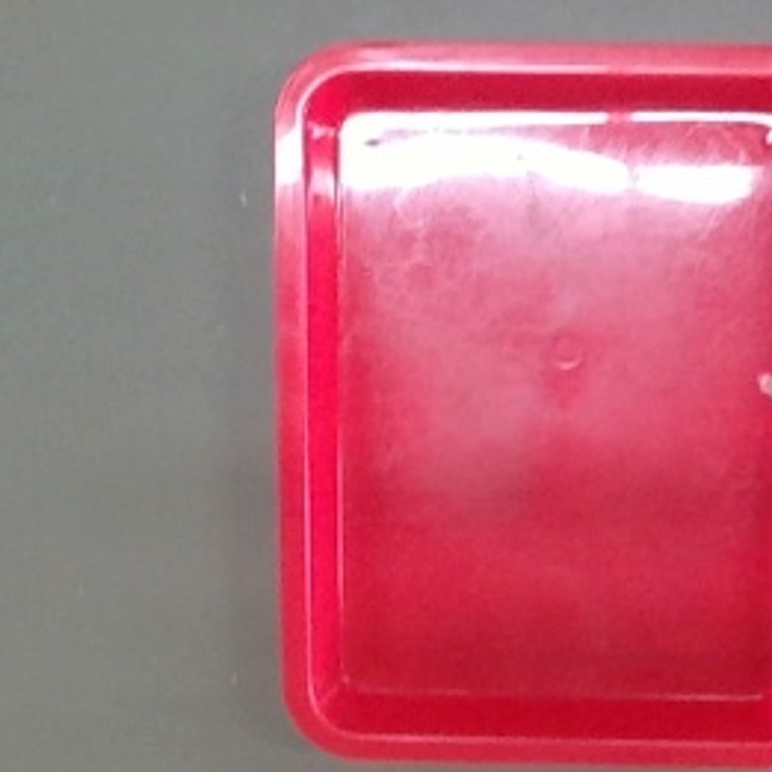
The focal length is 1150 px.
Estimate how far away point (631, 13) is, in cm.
53.2
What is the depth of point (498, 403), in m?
0.56
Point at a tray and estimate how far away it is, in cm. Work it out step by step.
Position in the image: (569, 264)
Opposite edges: (570, 45), (570, 761)
Span in the image = 761 - 45 = 716 px
Actual span ≈ 33.3 cm
Distance = focal length · actual span / span in the image = 1150 · 33.3 / 716 = 53.5 cm
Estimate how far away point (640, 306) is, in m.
0.55
